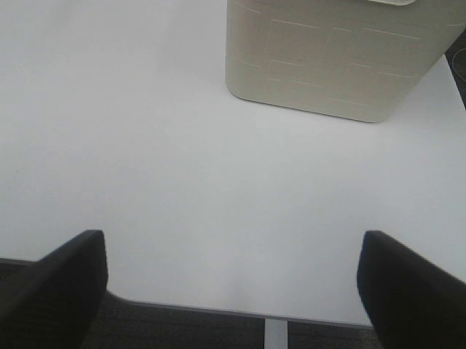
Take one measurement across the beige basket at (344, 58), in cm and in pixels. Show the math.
Physical size: about 20.7 cm
Edge pixels: (226, 61), (435, 61)
Size in the image = 435 - 226 = 209 px
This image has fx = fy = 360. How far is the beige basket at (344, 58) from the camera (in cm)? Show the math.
Distance from the camera = focal length * physical size / size in the image = 360 * 20.7 / 209 = 35.7 cm
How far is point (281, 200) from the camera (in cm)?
38.2
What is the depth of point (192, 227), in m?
0.352
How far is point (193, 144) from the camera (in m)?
0.415
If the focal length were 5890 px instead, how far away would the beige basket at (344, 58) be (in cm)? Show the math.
Distance from the camera = focal length * physical size / size in the image = 5890 * 20.7 / 209 = 583.4 cm
